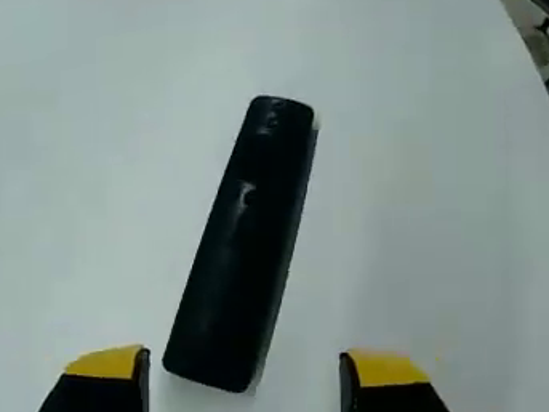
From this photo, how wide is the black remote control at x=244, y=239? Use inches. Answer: I'd say 1.7in.
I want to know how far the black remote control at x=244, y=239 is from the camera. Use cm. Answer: It's roughly 15.3cm from the lens.
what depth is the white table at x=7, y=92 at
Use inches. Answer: Roughly 8.9in.
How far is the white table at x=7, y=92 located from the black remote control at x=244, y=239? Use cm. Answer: It comes to 23.8cm.
